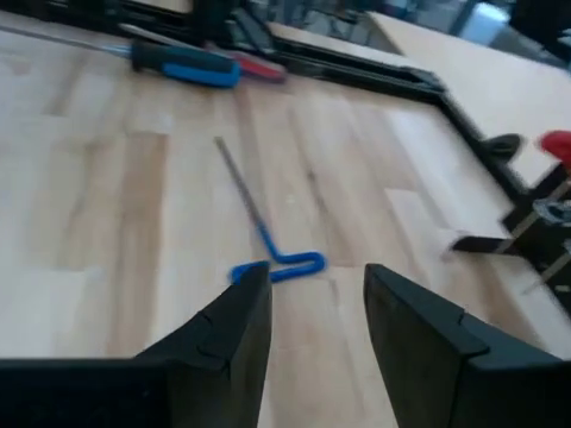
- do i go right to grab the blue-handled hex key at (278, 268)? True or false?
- False.
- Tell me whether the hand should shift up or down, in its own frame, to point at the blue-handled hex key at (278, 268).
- Shift down.
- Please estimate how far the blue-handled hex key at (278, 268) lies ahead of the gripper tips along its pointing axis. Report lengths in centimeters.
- Close to 17cm.
